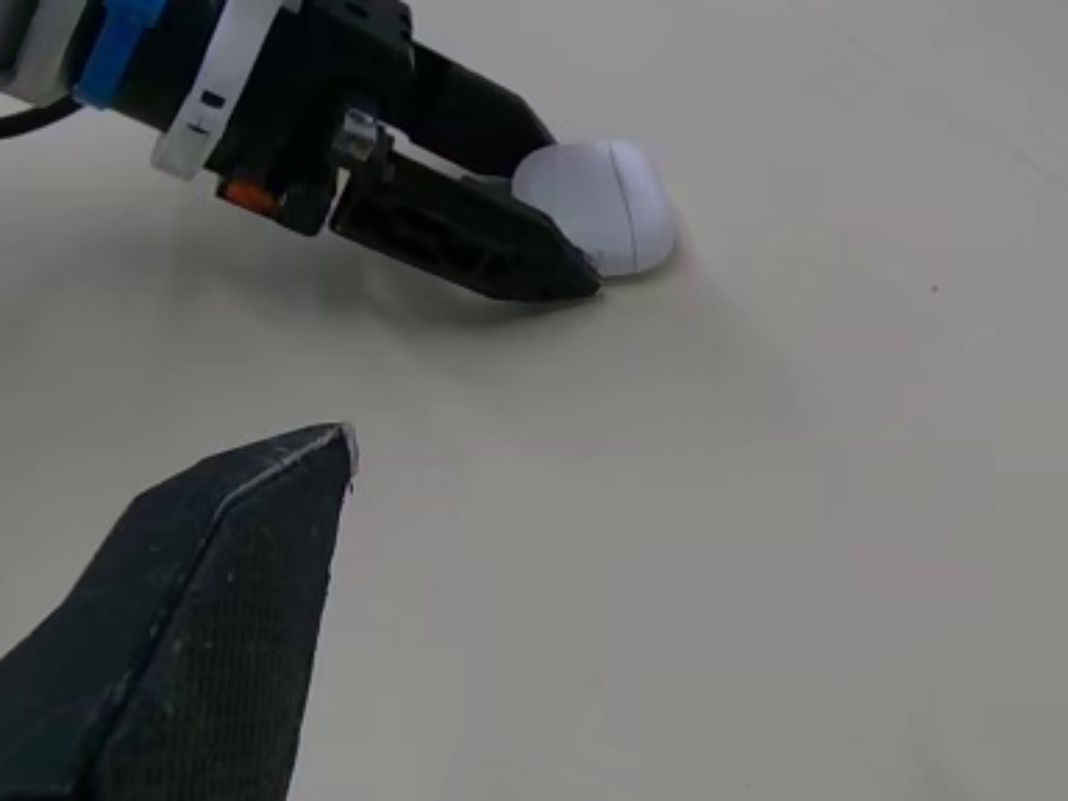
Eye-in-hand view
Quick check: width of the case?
1.9 inches
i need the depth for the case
12.3 inches
